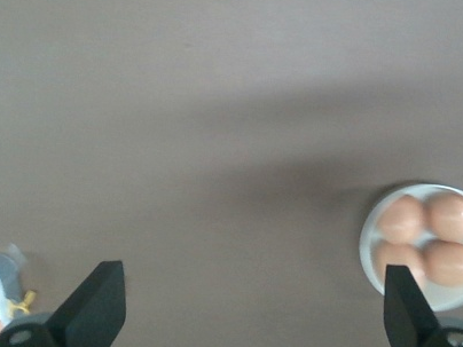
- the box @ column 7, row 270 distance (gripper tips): 41.2 centimetres.
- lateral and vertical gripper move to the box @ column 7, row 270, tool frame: 27.5 centimetres left / 13.5 centimetres down.
